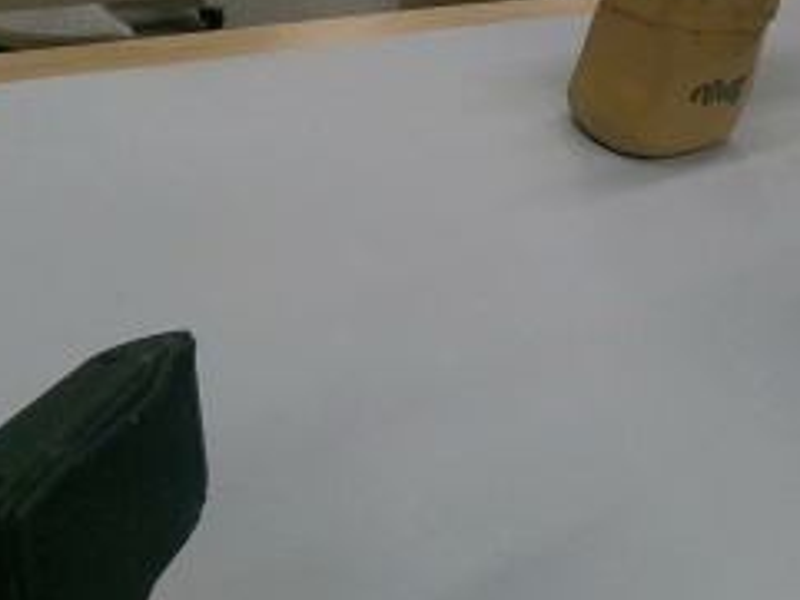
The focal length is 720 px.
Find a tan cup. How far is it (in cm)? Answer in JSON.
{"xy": [665, 67], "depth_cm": 30.2}
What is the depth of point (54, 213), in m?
0.26
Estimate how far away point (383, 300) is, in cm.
23.9
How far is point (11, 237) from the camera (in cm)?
24.7
